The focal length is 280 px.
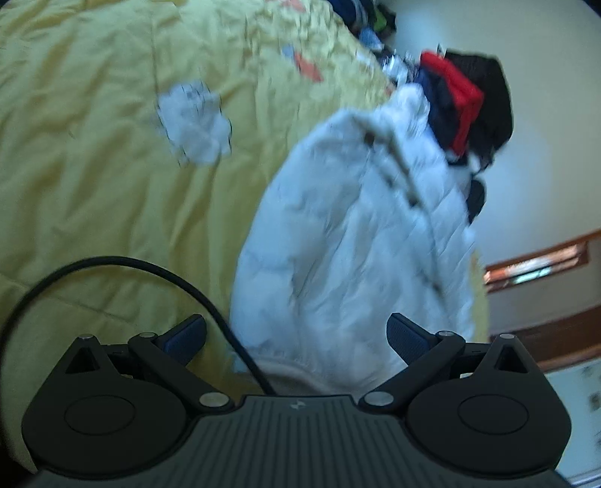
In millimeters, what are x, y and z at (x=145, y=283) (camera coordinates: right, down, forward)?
(-75, 17, 126)

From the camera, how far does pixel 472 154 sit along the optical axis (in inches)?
60.87

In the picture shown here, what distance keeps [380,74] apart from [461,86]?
1106 millimetres

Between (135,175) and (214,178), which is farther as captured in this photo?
(214,178)

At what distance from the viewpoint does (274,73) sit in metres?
0.251

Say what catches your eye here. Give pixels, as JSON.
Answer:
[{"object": "black cable", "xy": [157, 270]}]

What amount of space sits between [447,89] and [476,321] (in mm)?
1332

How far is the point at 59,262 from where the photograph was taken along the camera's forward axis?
0.308 feet

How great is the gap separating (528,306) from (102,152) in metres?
4.336

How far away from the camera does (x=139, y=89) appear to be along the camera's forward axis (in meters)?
0.139

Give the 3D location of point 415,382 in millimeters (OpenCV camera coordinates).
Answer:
(32, 36, 66)

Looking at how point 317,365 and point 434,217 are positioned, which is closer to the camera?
point 317,365

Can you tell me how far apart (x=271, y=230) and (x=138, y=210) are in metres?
0.080

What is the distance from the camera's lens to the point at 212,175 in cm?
17.0

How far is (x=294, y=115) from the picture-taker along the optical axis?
0.256 metres

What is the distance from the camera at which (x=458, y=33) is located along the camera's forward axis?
1.543m

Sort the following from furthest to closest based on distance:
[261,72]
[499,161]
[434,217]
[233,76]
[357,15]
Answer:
[499,161] > [357,15] > [434,217] > [261,72] > [233,76]

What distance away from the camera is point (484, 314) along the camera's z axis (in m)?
0.800
